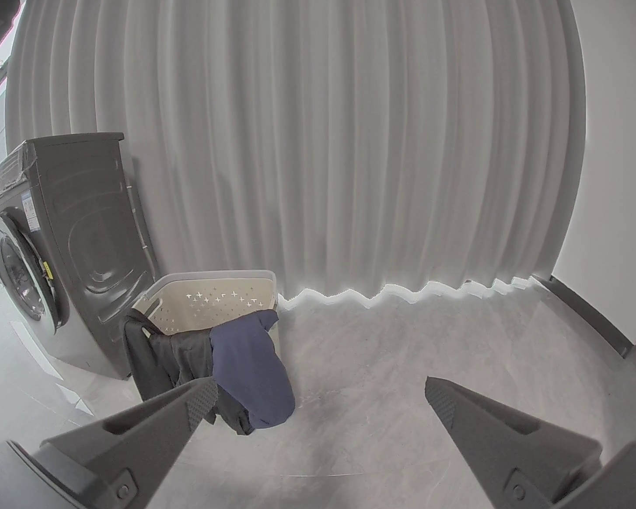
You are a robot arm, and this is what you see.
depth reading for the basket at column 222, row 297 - 671 millimetres.
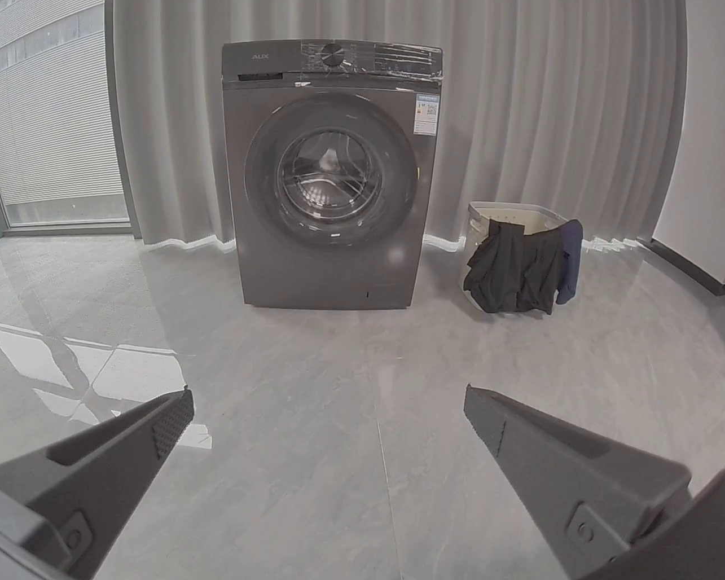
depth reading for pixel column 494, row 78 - 1119 millimetres.
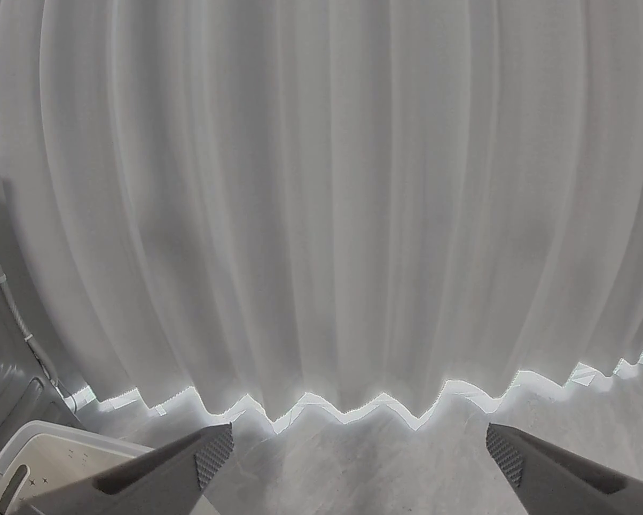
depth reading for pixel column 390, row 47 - 391 millimetres.
